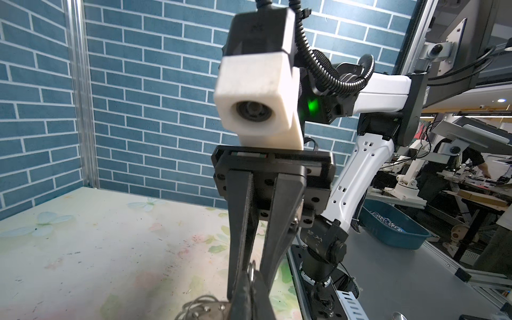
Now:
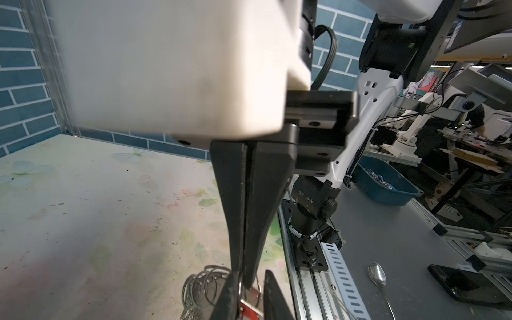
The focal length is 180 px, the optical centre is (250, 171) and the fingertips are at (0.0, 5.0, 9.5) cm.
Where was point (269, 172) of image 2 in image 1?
[285, 192]
